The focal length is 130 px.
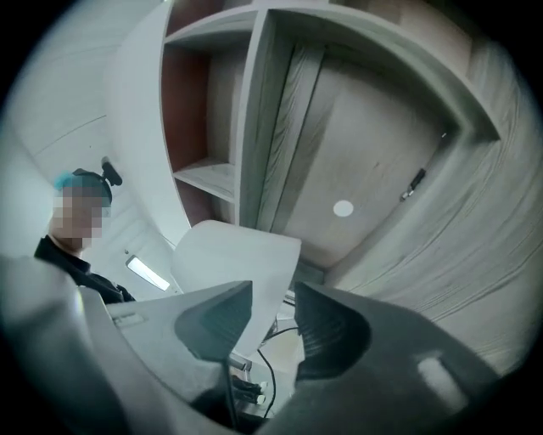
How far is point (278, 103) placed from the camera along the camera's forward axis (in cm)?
19.6

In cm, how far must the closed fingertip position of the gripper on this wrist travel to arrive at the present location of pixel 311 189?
25.6

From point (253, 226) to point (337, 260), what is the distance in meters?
0.325

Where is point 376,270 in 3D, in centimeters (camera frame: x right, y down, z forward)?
(22.5, 11.5, 22.4)

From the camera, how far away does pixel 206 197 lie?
0.445 meters

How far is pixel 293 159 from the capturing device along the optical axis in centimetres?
27.3

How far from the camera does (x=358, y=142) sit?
20.2cm

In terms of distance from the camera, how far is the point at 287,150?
258mm

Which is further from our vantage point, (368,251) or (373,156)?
(368,251)

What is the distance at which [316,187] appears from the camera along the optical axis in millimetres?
299

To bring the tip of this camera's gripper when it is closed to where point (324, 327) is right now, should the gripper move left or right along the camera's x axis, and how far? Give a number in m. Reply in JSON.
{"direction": "right", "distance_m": 0.044}

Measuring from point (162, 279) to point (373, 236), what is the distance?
9.129ft

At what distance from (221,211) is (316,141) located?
0.432 meters

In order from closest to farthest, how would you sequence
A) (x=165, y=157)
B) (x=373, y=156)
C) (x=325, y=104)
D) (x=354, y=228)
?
(x=325, y=104)
(x=373, y=156)
(x=354, y=228)
(x=165, y=157)

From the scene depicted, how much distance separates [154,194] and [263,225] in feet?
3.120

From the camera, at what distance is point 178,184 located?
302 mm

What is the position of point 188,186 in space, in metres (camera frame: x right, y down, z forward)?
(-0.255, -0.095, 0.341)

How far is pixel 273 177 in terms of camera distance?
31.0cm

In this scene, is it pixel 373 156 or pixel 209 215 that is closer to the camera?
pixel 373 156

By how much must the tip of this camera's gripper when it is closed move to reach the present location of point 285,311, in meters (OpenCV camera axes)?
(0.107, 0.708, 0.802)

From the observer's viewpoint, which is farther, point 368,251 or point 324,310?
point 368,251

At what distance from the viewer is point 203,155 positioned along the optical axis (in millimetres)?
339

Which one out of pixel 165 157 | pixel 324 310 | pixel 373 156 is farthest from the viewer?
pixel 165 157

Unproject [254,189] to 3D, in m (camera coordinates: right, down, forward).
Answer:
(-0.044, -0.065, 0.289)

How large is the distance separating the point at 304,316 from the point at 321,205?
0.903 feet

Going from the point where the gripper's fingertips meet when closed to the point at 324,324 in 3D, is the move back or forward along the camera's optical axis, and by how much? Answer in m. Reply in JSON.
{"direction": "back", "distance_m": 0.035}

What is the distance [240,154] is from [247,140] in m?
0.023
